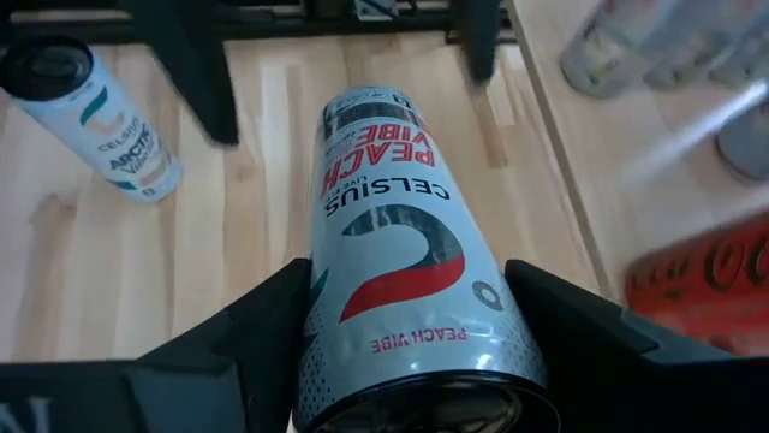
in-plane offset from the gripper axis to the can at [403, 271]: Left by 0.6 cm and up by 1.7 cm
